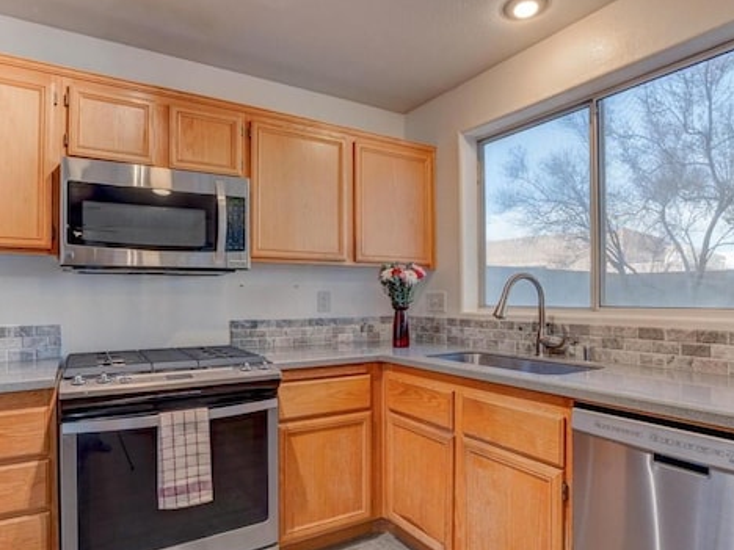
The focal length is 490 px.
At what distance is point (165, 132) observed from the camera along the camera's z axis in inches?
88.0

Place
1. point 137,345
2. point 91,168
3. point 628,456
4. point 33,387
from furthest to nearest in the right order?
point 137,345 > point 91,168 > point 33,387 > point 628,456

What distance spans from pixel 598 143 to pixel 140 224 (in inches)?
81.6

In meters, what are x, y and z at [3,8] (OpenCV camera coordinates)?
(-1.53, -1.12, 2.12)

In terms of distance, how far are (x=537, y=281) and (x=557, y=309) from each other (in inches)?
8.5

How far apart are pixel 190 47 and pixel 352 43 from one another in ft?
2.60

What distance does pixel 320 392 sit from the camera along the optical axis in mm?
2248

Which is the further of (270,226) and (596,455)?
(270,226)

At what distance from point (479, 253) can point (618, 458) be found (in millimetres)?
1642

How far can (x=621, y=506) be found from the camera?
4.57 feet

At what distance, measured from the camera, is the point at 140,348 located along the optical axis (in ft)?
7.85

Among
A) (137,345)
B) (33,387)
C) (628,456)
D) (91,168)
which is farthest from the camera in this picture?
(137,345)

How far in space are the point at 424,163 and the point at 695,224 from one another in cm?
150

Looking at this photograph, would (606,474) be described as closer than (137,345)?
Yes

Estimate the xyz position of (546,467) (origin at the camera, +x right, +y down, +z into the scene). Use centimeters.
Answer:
(60, 64, 161)

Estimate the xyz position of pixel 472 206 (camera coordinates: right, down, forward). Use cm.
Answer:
(62, -40, 292)

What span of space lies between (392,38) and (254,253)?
1.21 metres

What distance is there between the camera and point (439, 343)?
9.59 ft

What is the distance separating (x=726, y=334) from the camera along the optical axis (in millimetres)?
1700

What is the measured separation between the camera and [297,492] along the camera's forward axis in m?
2.16

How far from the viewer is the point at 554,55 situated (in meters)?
2.33

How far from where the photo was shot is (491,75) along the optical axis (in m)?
2.67

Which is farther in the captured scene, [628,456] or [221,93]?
[221,93]
